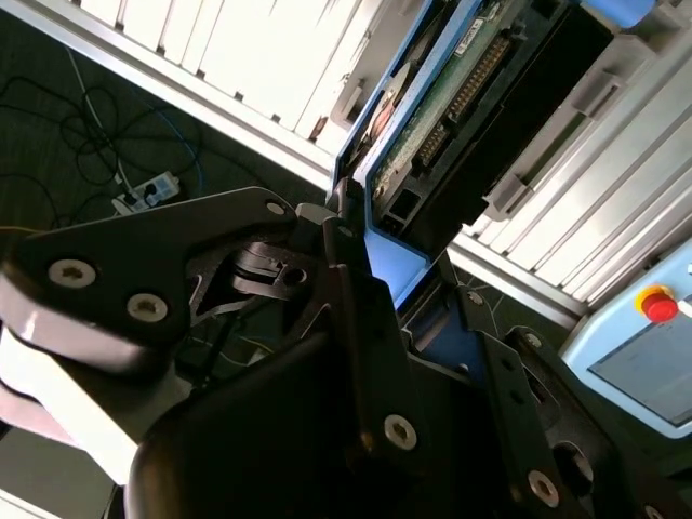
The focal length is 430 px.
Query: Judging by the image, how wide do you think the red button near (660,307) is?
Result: 3.0 centimeters
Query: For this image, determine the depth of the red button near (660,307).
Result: 42.1 centimeters
